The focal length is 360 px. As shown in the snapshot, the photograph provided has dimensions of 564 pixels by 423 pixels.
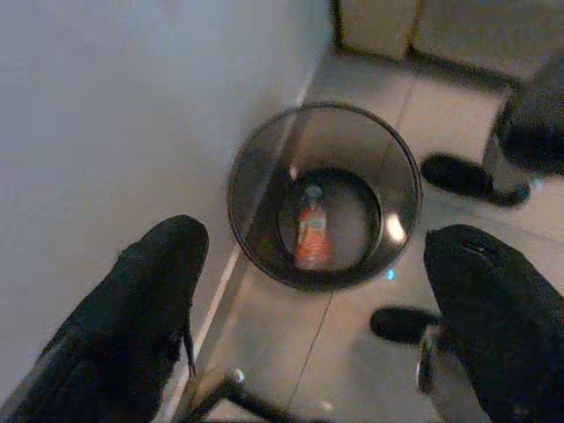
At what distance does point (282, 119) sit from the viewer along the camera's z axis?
0.508m

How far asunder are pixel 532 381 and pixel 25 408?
8.7cm

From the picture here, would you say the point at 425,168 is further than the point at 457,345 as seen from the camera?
Yes

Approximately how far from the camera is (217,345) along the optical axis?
650 mm

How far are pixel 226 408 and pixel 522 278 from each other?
66.7 centimetres

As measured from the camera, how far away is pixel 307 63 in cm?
60.2

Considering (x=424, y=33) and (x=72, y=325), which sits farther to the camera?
(x=424, y=33)

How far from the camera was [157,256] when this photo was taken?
75mm

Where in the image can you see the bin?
[255, 176]

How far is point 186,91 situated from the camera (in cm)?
33.9

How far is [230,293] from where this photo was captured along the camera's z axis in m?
0.641

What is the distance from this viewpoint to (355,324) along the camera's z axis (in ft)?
2.102

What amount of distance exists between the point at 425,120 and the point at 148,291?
68.6 cm

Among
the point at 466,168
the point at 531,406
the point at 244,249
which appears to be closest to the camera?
the point at 531,406

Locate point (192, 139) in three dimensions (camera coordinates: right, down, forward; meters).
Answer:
(-0.098, -0.075, 0.377)

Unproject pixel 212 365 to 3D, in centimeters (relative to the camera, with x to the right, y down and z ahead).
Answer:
(-13.2, 27.9, 65.1)

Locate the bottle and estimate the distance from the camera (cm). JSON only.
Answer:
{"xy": [310, 237], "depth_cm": 64.3}

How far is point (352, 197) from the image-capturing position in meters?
0.644

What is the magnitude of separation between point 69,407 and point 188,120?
328 millimetres
